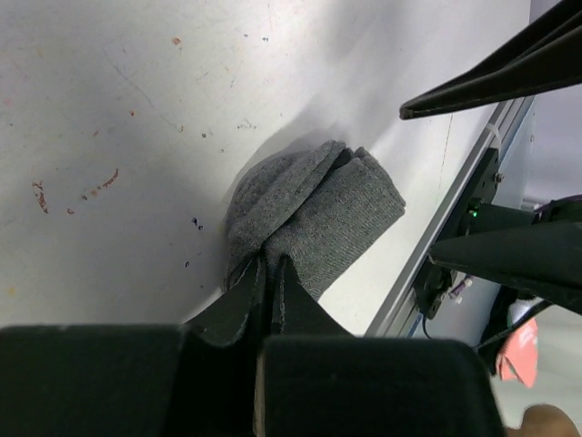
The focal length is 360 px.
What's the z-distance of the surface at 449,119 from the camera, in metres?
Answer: roughly 0.300 m
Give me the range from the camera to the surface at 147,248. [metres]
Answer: roughly 0.124 m
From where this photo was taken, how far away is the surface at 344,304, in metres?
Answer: roughly 0.238 m
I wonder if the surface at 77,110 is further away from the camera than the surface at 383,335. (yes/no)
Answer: no
